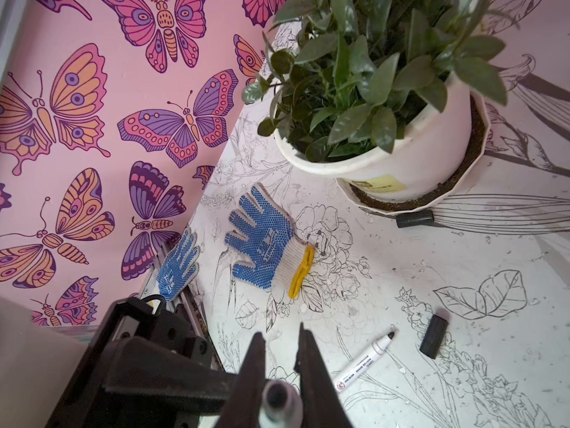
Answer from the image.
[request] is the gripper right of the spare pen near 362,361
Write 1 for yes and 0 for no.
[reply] 0
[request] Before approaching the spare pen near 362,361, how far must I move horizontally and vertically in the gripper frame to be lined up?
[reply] Move 9.1 centimeters to the right and 16.7 centimeters down.
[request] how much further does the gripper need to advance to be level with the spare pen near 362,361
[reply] That'd be 10.0 centimeters.
